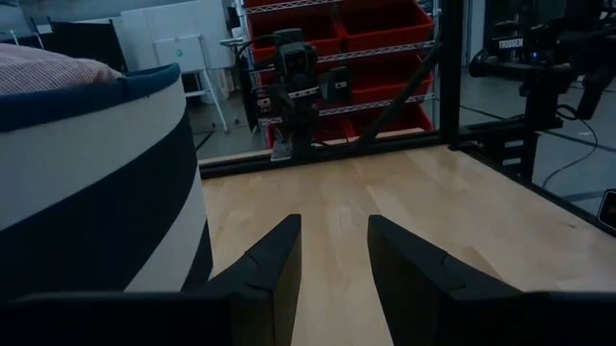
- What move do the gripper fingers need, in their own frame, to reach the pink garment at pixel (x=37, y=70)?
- 108 mm to the left, 53 mm up and 20 mm forward
